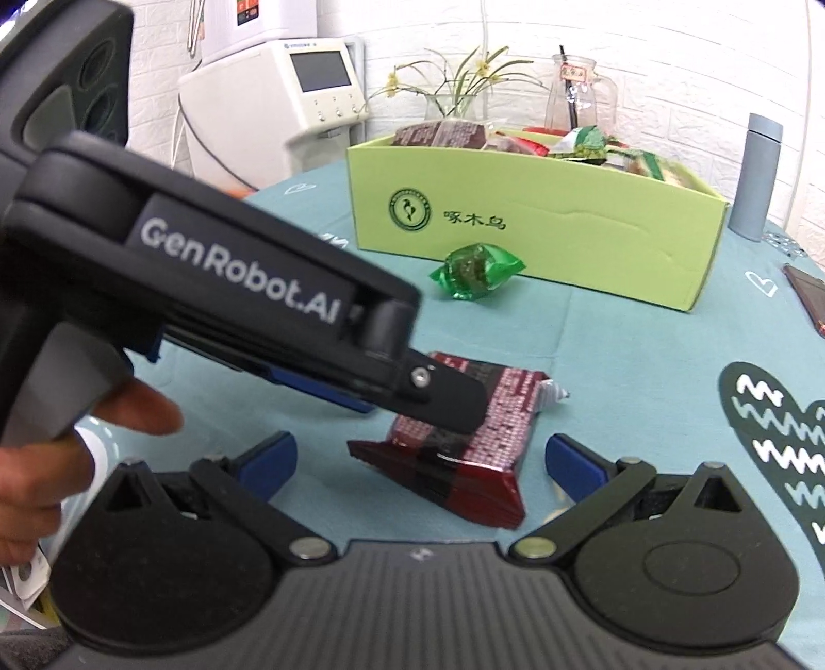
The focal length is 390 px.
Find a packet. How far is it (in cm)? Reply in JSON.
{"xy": [465, 459], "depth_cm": 12.8}
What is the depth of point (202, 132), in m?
0.74
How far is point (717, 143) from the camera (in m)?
0.49
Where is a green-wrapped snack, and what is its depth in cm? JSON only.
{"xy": [475, 271], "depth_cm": 24.0}
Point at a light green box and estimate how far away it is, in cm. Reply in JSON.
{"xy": [542, 225], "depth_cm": 25.1}
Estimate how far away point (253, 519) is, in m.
0.06
